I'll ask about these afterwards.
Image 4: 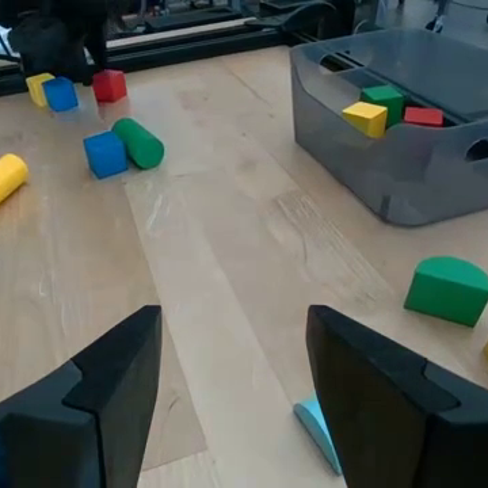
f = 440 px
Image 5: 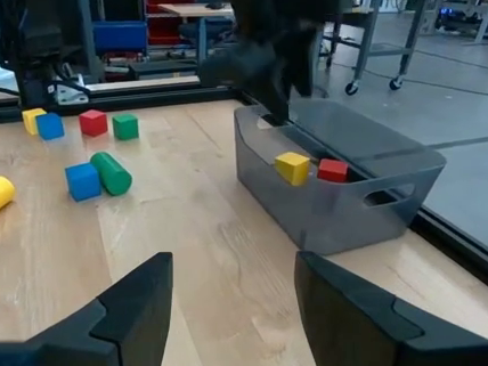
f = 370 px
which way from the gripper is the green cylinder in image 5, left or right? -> left
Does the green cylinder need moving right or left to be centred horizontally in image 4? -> right
